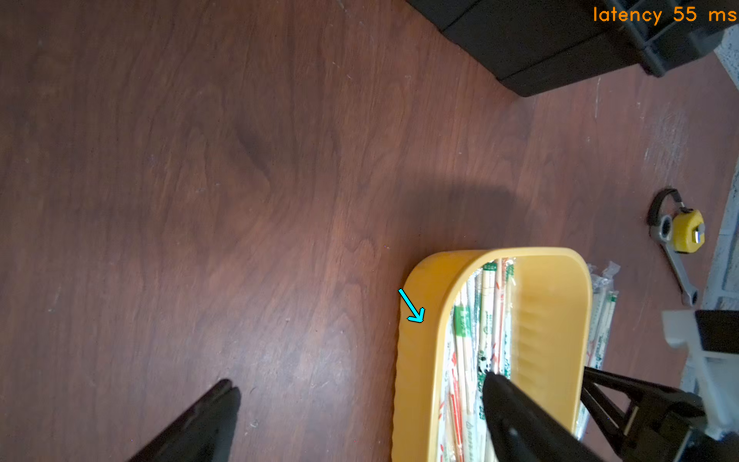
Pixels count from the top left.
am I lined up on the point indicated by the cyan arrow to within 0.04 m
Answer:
no
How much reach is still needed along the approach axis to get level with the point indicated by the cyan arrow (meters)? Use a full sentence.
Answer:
In the gripper's forward direction, the gap from the tips to the point indicated by the cyan arrow measures 0.073 m.
